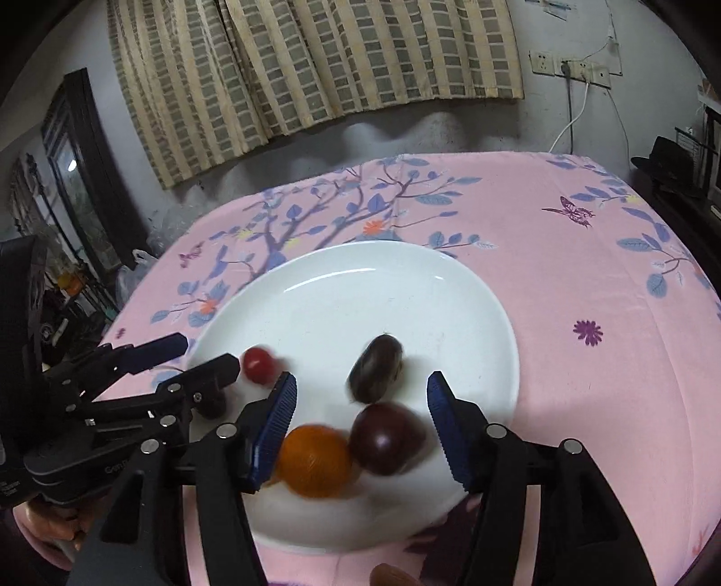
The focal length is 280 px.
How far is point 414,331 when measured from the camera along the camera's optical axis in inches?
8.25

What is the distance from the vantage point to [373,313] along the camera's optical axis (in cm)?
23.3

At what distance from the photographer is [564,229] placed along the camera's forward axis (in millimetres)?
246

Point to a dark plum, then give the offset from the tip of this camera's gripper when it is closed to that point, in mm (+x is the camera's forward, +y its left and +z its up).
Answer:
(385,437), offset (-6, -10, -26)

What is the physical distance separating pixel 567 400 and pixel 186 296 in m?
0.450

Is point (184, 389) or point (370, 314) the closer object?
point (184, 389)

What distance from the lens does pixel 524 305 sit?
199 millimetres

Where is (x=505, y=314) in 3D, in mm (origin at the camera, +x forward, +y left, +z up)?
(161, -92, -5)

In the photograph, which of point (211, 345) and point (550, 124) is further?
point (550, 124)

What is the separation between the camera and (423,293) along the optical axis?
0.225m

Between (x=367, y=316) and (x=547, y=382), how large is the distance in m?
0.151

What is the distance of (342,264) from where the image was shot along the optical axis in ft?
0.882

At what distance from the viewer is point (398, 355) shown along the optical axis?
0.523 ft

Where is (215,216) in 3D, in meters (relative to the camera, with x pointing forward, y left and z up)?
(0.541, 0.332, 0.206)

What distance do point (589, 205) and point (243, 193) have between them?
1.148 metres

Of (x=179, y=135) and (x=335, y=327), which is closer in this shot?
(x=335, y=327)

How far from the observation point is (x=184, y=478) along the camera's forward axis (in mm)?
58

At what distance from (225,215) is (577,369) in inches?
24.54
